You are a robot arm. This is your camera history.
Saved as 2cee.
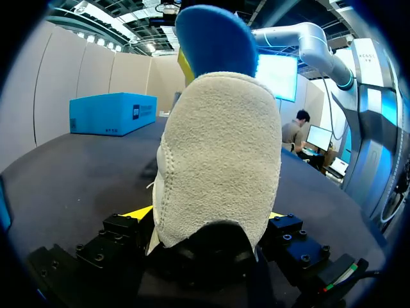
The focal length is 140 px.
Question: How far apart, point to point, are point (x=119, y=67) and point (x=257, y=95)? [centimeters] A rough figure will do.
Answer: 280 centimetres

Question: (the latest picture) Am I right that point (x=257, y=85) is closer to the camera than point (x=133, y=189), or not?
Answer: yes

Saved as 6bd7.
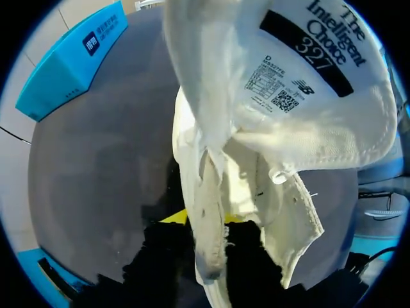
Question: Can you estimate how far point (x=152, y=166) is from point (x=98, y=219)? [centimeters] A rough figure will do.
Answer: 12 centimetres

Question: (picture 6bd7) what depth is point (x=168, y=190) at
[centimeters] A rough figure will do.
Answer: 15 centimetres

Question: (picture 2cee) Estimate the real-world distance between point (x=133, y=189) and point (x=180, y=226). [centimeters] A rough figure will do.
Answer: 13 centimetres

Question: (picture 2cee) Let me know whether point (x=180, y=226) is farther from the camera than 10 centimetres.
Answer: no

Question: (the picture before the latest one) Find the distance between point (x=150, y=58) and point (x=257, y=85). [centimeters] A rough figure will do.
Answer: 303 centimetres

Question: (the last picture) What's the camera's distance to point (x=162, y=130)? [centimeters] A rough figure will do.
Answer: 17 centimetres

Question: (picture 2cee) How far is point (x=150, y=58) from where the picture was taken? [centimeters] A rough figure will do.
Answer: 208 centimetres

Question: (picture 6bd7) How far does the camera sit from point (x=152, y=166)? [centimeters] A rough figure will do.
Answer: 16 centimetres

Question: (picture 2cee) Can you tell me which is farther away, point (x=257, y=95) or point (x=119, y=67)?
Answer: point (x=119, y=67)

